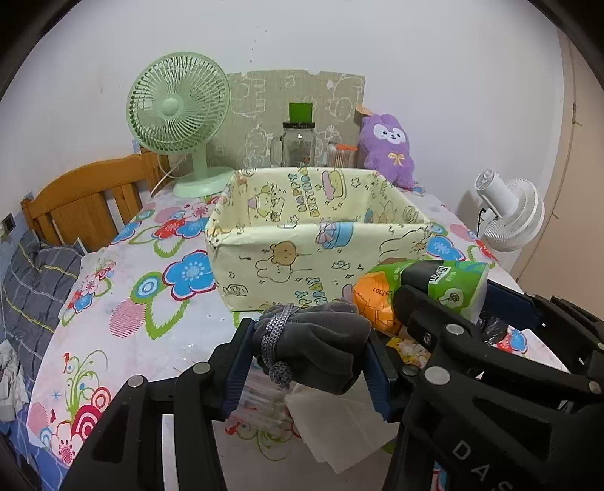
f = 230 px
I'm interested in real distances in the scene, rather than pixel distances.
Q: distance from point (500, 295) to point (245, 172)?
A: 293 millimetres
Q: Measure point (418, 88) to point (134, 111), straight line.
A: 723 millimetres
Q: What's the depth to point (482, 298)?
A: 97 millimetres
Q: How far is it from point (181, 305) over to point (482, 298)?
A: 272 millimetres
